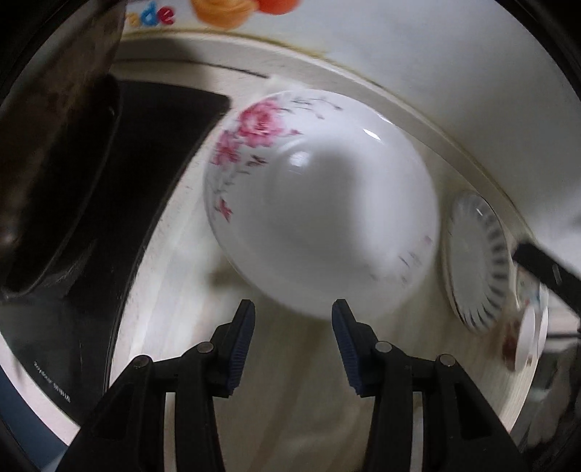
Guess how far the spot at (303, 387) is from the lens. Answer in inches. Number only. 7.1
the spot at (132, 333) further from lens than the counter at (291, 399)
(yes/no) no
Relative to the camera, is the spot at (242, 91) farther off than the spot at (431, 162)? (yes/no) no
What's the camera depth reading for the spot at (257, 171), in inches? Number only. 7.3
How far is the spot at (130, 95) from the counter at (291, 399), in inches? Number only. 15.5
